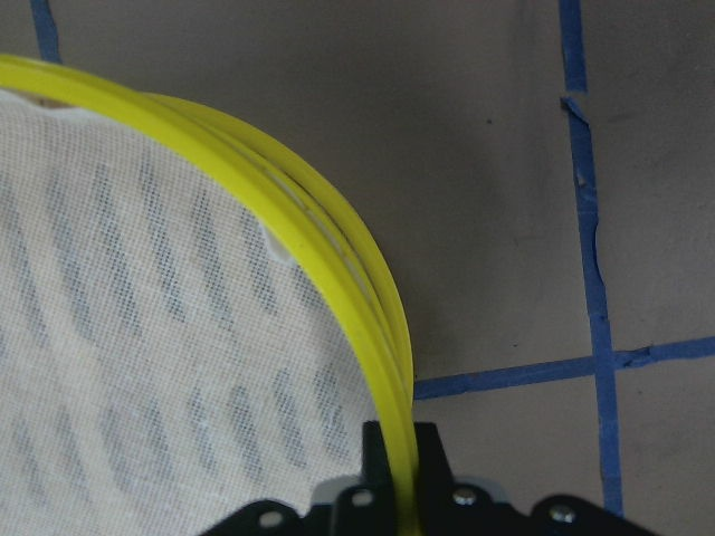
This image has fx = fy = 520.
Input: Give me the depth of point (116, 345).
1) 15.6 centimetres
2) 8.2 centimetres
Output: 1) 15.6 centimetres
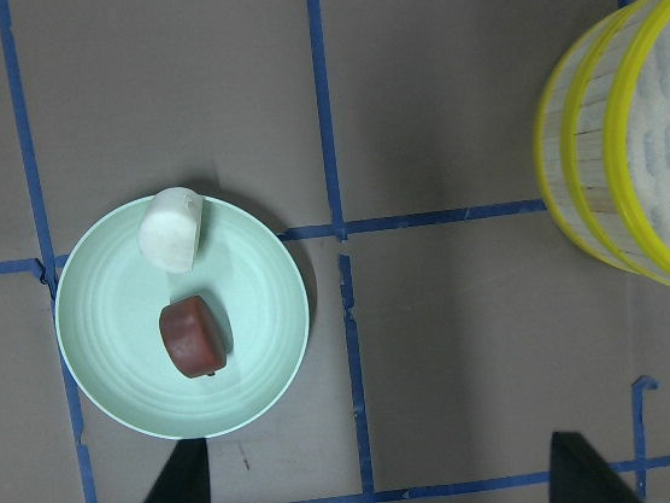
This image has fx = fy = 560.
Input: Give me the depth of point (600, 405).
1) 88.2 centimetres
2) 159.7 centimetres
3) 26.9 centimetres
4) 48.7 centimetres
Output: 4) 48.7 centimetres
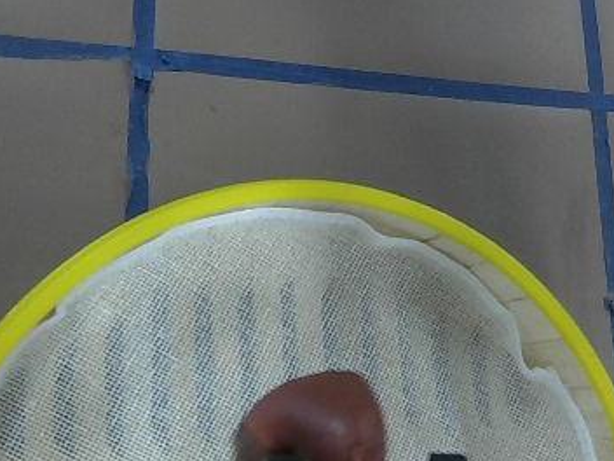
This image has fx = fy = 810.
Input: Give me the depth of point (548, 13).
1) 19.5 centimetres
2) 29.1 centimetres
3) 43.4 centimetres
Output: 3) 43.4 centimetres
